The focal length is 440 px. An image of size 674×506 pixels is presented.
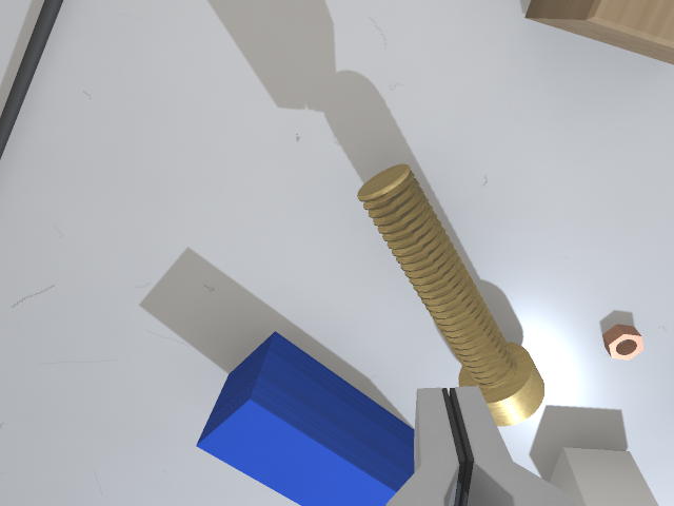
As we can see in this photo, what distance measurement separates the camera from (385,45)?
0.14m

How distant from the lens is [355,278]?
0.18 m

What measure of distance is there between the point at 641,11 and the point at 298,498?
0.20 meters

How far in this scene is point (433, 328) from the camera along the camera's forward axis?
0.18 m

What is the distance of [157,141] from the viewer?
160 millimetres

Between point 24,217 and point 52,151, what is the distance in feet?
0.11

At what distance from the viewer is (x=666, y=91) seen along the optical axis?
0.429 feet

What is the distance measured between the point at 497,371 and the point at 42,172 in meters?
0.18

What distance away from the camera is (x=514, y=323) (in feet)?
0.59

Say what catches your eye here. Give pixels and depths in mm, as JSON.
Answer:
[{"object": "nut", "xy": [625, 347], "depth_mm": 175}, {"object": "block", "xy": [308, 431], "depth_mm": 169}, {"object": "bolt", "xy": [452, 296], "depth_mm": 148}, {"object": "cube", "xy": [601, 478], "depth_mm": 193}]

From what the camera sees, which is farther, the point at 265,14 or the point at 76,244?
the point at 76,244

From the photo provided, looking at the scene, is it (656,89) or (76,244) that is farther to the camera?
(76,244)

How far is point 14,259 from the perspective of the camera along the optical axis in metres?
0.19

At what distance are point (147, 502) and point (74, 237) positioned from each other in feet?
0.56

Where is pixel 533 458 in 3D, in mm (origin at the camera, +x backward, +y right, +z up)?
(-216, 100, -104)

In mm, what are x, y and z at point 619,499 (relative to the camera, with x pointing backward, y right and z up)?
(-184, 125, -109)

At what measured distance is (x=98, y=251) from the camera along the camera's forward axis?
18.5cm
